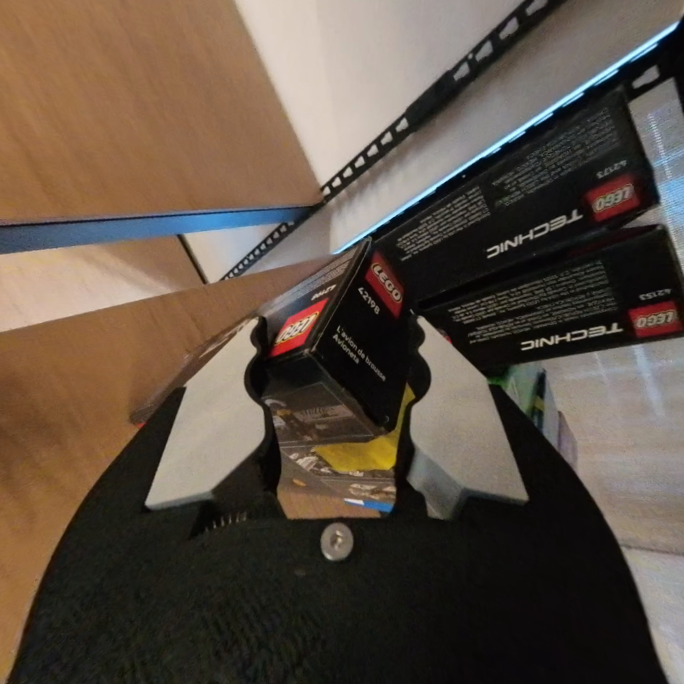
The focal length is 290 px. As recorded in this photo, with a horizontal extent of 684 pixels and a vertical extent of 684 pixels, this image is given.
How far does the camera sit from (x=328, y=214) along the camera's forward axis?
24.03 inches

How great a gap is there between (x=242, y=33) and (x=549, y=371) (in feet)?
2.741

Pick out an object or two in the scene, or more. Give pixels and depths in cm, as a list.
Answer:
- small black toy box [355,355]: 11.9 cm
- wooden shelf [73,369]: 25.3 cm

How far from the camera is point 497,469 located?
66mm

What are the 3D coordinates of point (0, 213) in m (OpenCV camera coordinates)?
(-0.292, -0.110, 0.245)

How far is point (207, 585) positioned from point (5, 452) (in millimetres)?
290

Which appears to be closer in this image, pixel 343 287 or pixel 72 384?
pixel 343 287

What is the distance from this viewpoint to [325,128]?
543 mm

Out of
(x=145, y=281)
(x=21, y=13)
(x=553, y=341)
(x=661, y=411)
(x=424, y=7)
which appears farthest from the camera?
(x=145, y=281)

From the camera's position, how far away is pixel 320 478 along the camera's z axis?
19.0cm

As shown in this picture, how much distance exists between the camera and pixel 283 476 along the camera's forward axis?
0.712 feet

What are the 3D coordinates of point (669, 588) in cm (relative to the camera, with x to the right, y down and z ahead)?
(65.5, 49.4, 57.4)

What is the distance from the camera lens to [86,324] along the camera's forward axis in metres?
0.267

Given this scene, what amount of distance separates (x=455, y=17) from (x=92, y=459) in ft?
2.181

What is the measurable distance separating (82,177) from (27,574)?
35.0 cm

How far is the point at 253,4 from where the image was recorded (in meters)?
0.534

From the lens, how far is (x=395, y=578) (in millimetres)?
46

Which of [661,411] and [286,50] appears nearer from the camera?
[661,411]
